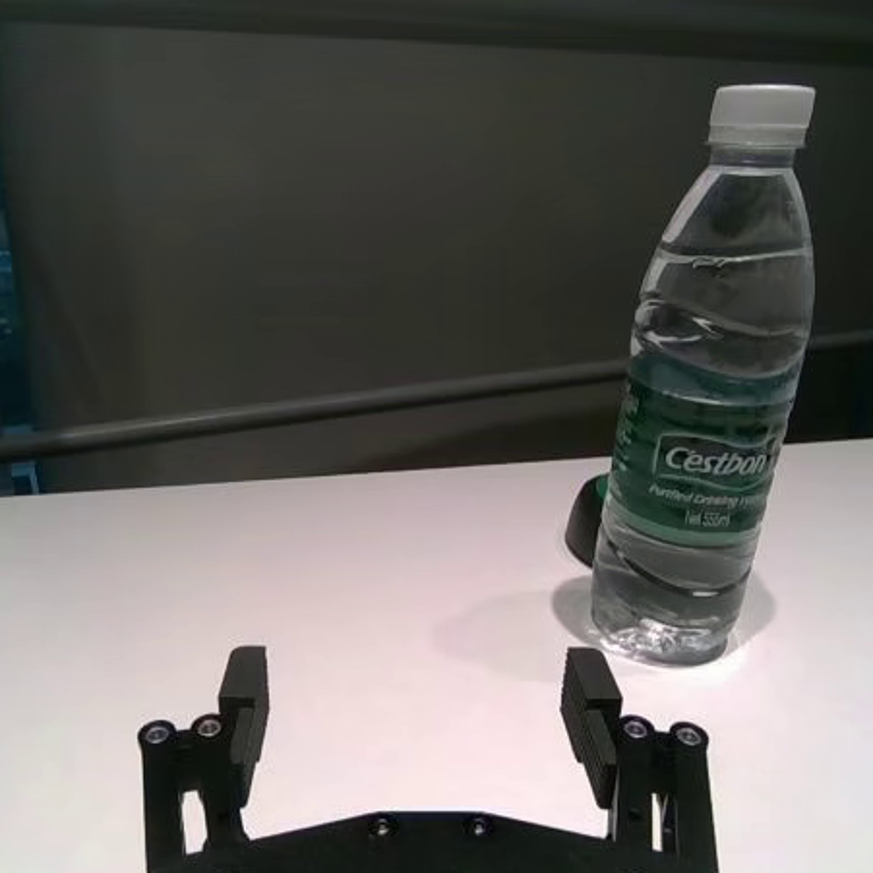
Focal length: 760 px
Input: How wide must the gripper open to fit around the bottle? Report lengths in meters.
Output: 0.060 meters
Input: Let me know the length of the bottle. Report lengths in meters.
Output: 0.228 meters
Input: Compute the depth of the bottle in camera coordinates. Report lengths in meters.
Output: 0.271 meters
